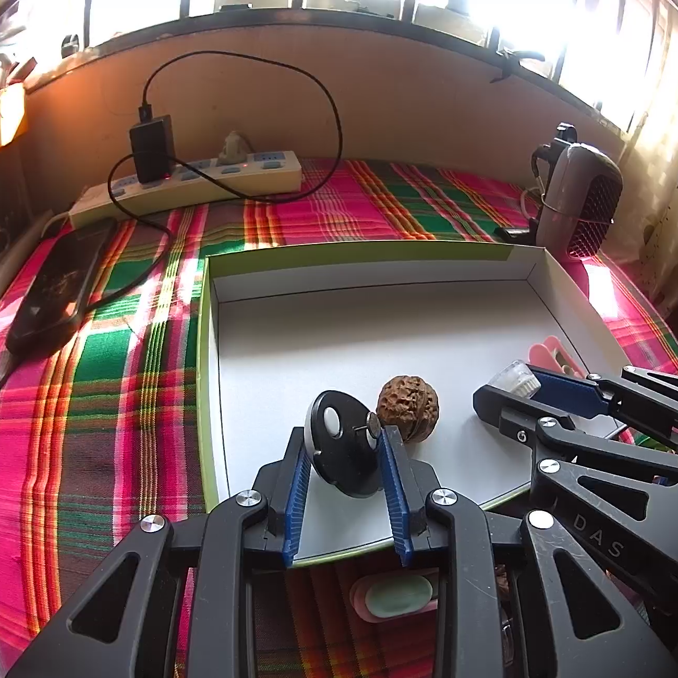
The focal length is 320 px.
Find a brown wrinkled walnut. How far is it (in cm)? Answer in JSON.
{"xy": [409, 403], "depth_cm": 12.7}
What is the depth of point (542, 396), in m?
0.143
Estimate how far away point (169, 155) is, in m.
0.244
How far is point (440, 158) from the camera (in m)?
0.404
